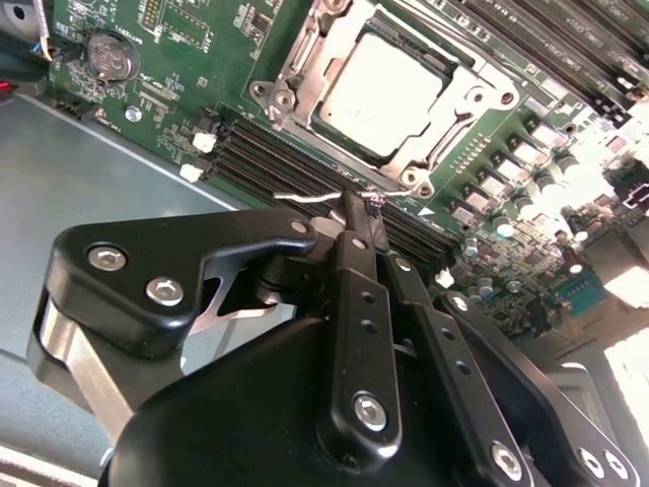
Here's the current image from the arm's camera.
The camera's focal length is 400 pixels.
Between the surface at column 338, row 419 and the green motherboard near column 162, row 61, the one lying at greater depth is the green motherboard near column 162, row 61.
